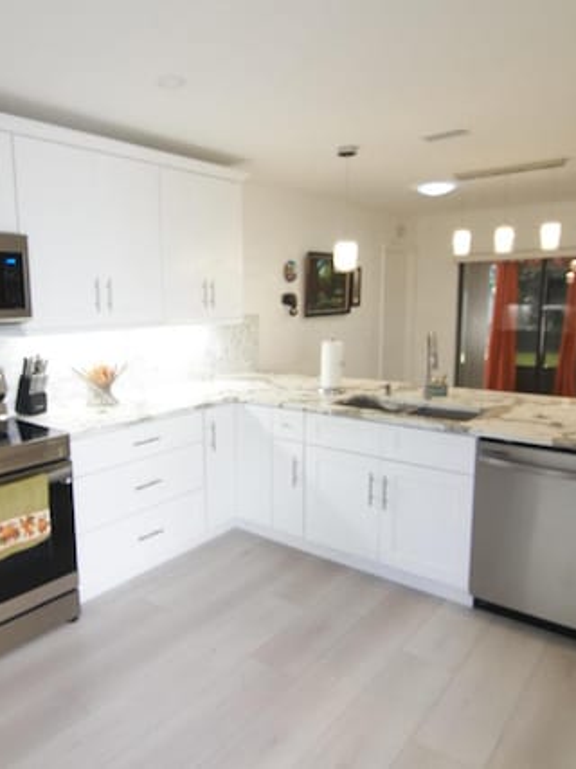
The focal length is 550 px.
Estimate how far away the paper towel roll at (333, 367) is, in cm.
351.4
